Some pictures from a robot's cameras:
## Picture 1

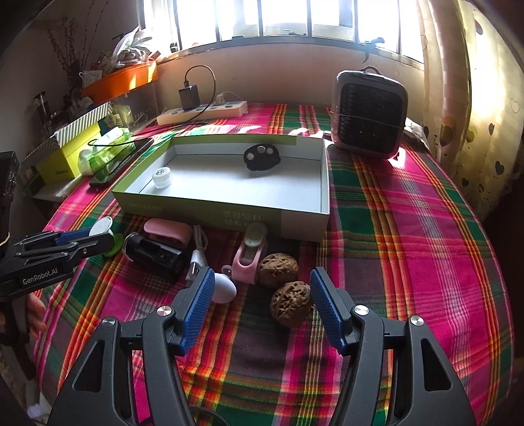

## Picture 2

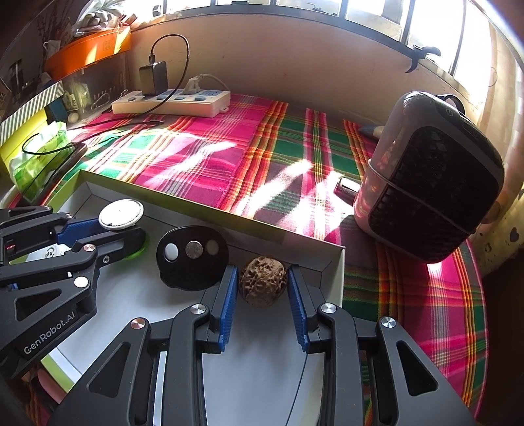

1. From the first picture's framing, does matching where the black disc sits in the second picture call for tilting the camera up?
yes
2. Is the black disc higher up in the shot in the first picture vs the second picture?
yes
